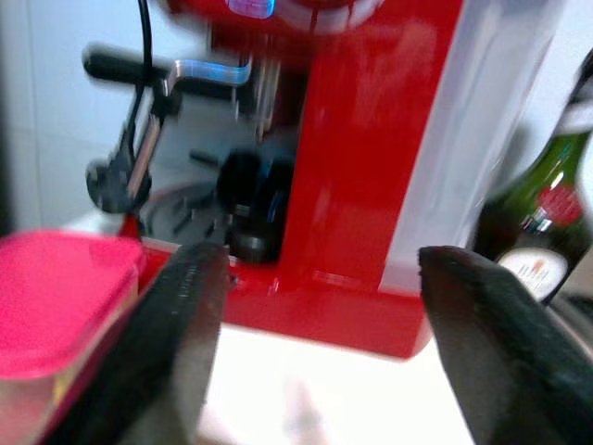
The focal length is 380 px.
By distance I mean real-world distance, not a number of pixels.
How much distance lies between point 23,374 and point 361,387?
0.178 m

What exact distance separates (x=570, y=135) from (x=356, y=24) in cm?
25.8

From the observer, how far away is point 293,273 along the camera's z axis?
24.6 cm

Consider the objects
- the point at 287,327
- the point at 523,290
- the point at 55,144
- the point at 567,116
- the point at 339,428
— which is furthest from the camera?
the point at 55,144

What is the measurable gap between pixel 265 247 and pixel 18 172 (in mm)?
421

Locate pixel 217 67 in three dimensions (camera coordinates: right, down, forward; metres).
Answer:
(-0.049, -0.097, 0.239)

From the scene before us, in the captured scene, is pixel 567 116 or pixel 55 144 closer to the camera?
pixel 567 116

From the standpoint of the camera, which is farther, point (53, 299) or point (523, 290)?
point (53, 299)

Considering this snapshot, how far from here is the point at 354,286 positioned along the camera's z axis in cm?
24.3

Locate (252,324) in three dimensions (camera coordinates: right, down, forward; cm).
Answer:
(-2.8, 7.3, 25.7)

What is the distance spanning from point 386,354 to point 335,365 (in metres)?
0.040

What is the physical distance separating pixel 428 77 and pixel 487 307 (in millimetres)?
165

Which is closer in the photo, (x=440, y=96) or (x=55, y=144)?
(x=440, y=96)

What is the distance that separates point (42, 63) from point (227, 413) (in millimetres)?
464

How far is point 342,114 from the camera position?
211 millimetres

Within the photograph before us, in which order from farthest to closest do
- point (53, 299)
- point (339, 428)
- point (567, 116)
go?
point (567, 116) → point (339, 428) → point (53, 299)

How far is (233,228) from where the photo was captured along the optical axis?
282mm

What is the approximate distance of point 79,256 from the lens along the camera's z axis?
0.186 m

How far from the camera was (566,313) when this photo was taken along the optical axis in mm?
366

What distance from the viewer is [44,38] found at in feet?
1.429

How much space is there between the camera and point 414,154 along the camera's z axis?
21.2 centimetres

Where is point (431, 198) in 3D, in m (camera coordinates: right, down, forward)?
(0.082, -0.011, 0.221)

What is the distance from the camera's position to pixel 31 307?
146mm
